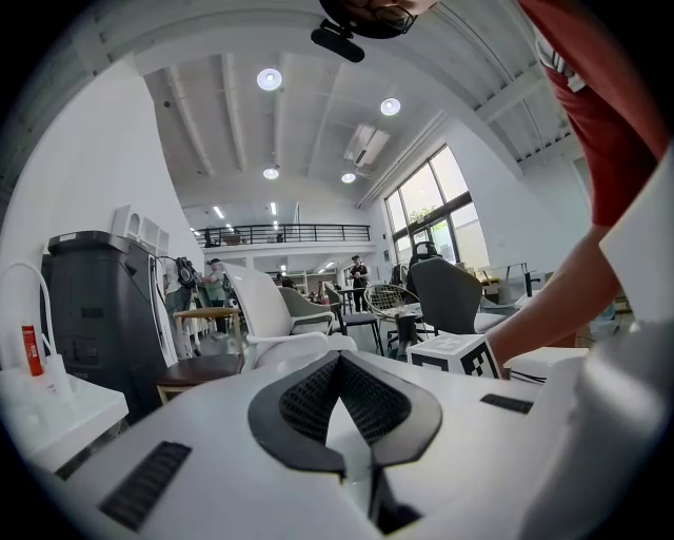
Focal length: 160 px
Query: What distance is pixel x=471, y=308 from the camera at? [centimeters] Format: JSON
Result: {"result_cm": 59.8}
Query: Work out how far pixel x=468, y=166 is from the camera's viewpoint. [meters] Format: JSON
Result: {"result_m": 2.647}
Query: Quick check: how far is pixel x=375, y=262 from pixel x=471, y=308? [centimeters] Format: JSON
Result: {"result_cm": 633.1}
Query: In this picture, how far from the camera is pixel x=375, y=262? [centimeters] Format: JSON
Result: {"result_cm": 680.2}
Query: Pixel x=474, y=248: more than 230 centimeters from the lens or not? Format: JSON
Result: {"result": true}
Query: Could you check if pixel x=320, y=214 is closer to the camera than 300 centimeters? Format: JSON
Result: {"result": false}
